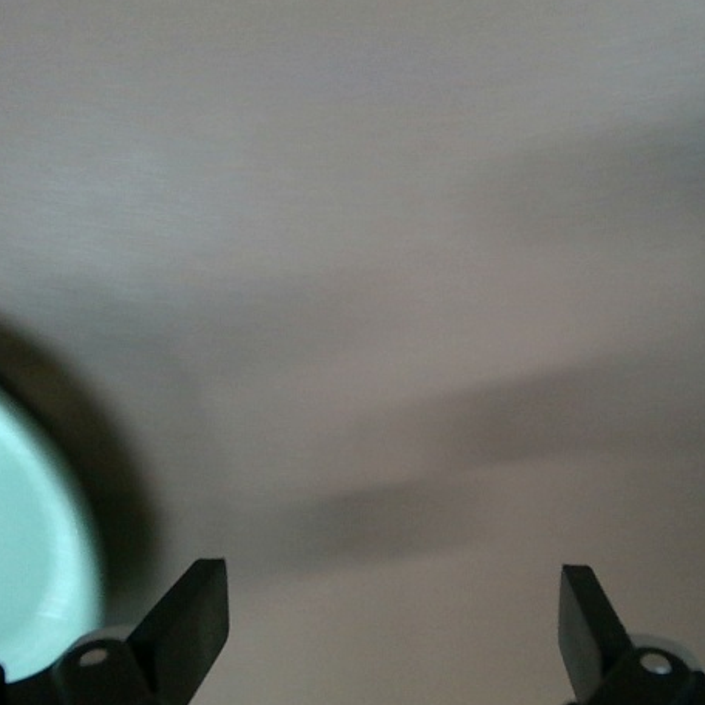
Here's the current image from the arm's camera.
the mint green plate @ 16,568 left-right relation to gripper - Left.
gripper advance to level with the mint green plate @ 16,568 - 79 mm.
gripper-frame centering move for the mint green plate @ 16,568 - Left by 162 mm, then down by 27 mm.
